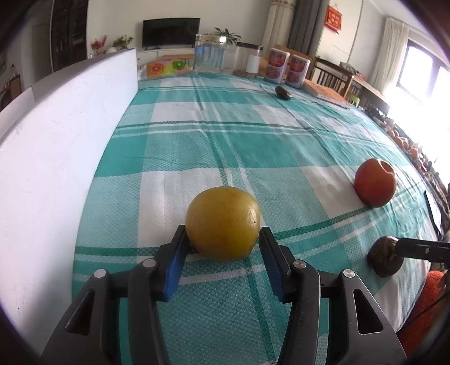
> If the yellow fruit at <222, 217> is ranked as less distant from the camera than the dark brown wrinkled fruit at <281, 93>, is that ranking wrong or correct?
correct
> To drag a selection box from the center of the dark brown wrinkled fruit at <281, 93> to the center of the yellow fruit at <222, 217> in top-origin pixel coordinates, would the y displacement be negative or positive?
positive
